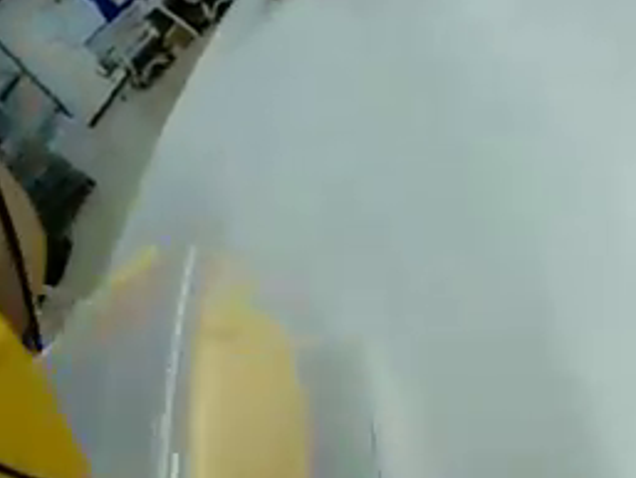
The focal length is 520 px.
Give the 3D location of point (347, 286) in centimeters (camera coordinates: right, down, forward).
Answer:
(1.2, 1.9, 21.7)

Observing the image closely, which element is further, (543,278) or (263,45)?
(263,45)

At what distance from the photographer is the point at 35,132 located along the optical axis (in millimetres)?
4291

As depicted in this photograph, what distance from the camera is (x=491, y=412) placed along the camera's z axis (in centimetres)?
14.2

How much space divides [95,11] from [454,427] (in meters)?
5.930

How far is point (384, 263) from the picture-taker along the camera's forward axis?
21.1cm

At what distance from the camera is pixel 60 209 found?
13.603 feet

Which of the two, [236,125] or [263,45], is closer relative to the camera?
[236,125]

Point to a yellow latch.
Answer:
[243,469]

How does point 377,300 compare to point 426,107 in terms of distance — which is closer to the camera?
point 377,300

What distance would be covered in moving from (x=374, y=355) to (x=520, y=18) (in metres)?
0.220

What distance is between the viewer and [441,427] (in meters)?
0.150

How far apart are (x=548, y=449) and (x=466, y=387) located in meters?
0.035

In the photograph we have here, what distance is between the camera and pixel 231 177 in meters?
0.368

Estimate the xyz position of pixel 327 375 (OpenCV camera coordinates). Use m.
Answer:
(0.003, 0.051, 0.193)

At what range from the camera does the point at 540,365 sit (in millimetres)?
141

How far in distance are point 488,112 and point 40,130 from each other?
5024 mm

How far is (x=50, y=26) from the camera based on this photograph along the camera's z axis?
4554 mm
